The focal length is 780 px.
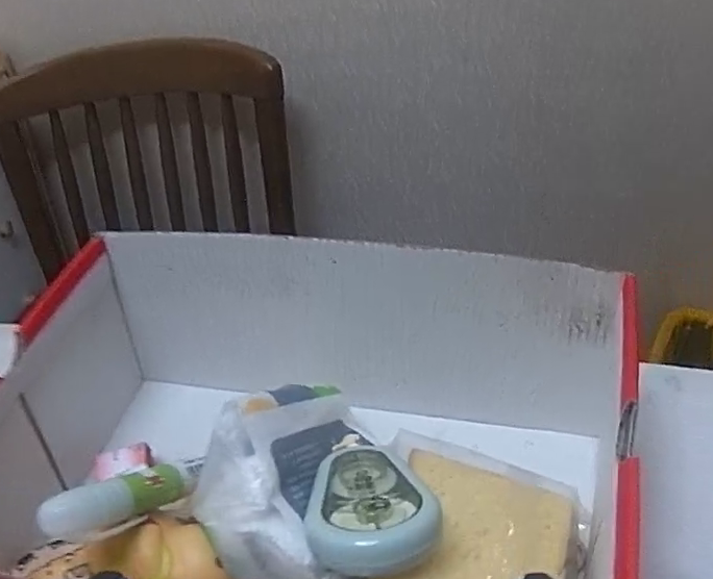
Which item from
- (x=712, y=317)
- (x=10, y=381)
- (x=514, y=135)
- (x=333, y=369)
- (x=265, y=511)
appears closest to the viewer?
(x=265, y=511)

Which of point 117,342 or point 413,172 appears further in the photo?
point 413,172

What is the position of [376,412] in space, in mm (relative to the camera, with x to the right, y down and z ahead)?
(12, 70, 436)

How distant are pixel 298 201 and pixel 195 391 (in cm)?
78.6

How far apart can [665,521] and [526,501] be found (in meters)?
0.09

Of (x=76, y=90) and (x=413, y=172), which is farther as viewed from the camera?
(x=413, y=172)

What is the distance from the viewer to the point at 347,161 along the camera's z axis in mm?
1174

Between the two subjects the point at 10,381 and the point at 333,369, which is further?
the point at 333,369

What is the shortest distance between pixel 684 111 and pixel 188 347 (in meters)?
0.89

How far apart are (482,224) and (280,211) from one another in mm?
321

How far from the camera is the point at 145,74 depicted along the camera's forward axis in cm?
104.0

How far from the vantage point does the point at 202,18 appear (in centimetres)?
105.8

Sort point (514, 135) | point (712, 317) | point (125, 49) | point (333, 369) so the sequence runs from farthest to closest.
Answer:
point (712, 317) → point (514, 135) → point (125, 49) → point (333, 369)

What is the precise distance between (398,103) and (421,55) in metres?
0.08

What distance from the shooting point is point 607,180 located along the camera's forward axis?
1134mm

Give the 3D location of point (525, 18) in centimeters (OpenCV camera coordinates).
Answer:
(23.2, -37.9, 100.9)

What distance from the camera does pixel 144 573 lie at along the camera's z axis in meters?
0.31

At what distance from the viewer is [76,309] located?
393mm

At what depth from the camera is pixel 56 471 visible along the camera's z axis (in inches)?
15.07

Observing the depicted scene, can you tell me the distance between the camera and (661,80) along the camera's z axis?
103.0 centimetres

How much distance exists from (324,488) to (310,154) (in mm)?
924

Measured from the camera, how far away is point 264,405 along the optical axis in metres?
0.32

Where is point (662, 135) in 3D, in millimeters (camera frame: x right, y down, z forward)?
(452, -239, 1078)
